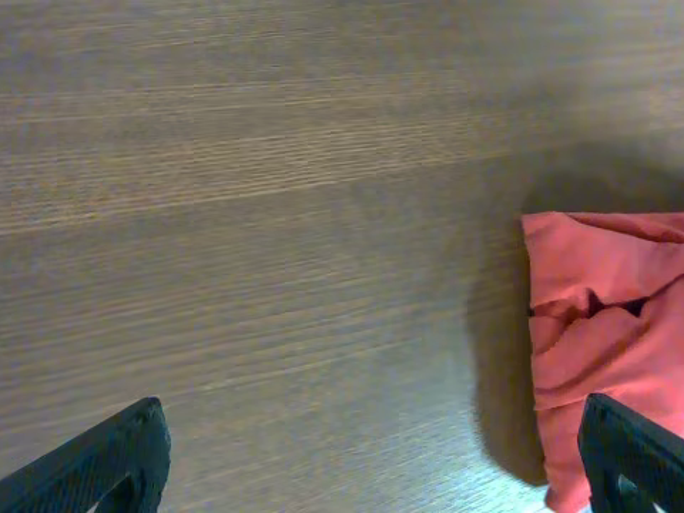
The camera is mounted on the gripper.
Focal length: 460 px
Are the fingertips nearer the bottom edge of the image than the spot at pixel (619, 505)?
No.

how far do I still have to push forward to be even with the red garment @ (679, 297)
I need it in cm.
Roughly 16.1 centimetres.

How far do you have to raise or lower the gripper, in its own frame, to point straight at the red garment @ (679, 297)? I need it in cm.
Down by 6.7 centimetres.

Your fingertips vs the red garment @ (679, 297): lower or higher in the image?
Lower.

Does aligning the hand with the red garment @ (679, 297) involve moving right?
Yes.

